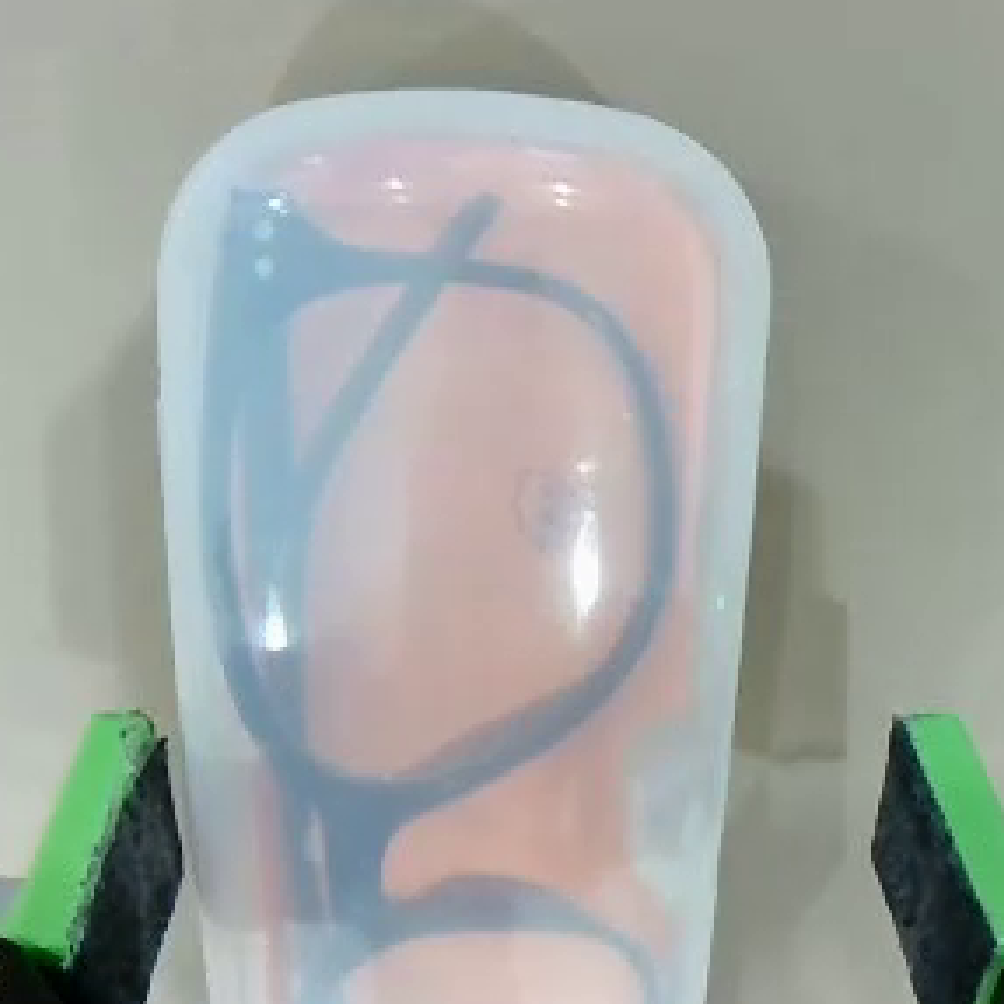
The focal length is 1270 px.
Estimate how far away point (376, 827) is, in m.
0.140
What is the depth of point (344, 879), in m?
0.140
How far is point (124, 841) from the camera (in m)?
0.114
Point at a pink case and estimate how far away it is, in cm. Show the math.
Pixel: (449, 666)
Opposite edges: (173, 648), (739, 648)
Size in the image = 739 - 173 = 566 px
True size ≈ 6.4 cm
Distance = focal length * true size / size in the image = 1270 * 6.4 / 566 = 14.4 cm
